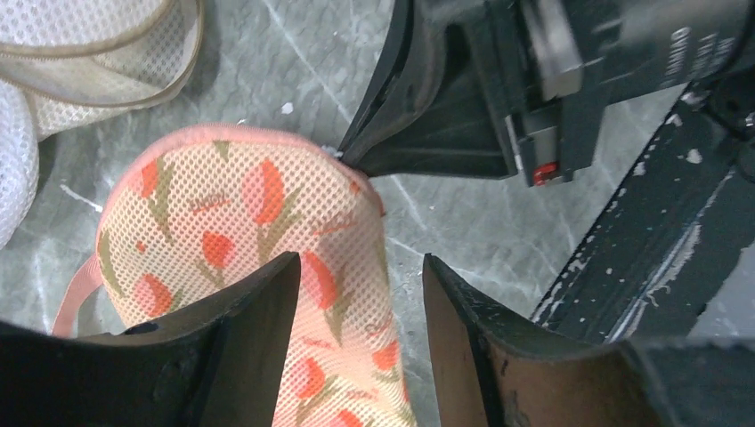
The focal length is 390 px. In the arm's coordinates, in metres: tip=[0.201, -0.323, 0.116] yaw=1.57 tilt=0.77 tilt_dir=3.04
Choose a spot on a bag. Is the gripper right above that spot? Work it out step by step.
Bag: pixel (234, 195)
Spot straight below the gripper: (358, 249)
Gap right in the image ≈ -0.056 m
Gap up in the image ≈ 0.023 m
Image right, in the arm's axes = (cos(yaw), sin(yaw)) = (cos(1.57), sin(1.57)) = (0.001, 1.000)
Image up, in the arm's axes = (-sin(yaw), cos(yaw)) = (-1.000, 0.001)
Move = gap right × image right + gap up × image up = -0.056 × (0.001, 1.000) + 0.023 × (-1.000, 0.001) = (-0.023, -0.056) m
Target = tip + move = (0.201, -0.323) + (-0.023, -0.056) = (0.178, -0.379) m
Distance to move = √((-0.023)² + (-0.056)²) = 0.061 m
Lined up (within 0.02 m)? 0.061 ≥ 0.02, so no
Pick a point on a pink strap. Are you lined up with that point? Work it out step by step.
Pink strap: pixel (85, 284)
Spot straight below the gripper: (358, 249)
Gap right in the image ≈ -0.171 m
Gap up in the image ≈ -0.038 m
Image right, in the arm's axes = (cos(yaw), sin(yaw)) = (cos(1.57), sin(1.57)) = (0.001, 1.000)
Image up, in the arm's axes = (-sin(yaw), cos(yaw)) = (-1.000, 0.001)
Move = gap right × image right + gap up × image up = -0.171 × (0.001, 1.000) + (-0.038) × (-1.000, 0.001) = (0.038, -0.171) m
Target = tip + move = (0.201, -0.323) + (0.038, -0.171) = (0.239, -0.494) m
Distance to move = √(0.038² + (-0.171)²) = 0.175 m
Lined up (within 0.02 m)? 0.175 ≥ 0.02, so no
